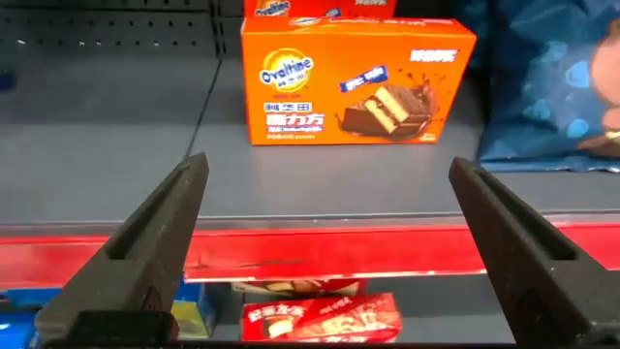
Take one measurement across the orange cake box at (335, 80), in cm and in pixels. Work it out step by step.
Actual size ≈ 17.6 cm
Endpoints: (245, 80), (459, 80)
Size in pixels = 459 - 245 = 214 px
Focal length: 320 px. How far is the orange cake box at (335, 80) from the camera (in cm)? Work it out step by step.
Depth = focal length × actual size / size in pixels = 320 × 17.6 / 214 = 26.3 cm
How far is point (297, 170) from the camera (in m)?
0.271
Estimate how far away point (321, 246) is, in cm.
23.3
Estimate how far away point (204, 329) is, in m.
0.528
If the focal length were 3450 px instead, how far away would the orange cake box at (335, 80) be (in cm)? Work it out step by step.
Depth = focal length × actual size / size in pixels = 3450 × 17.6 / 214 = 283.7 cm
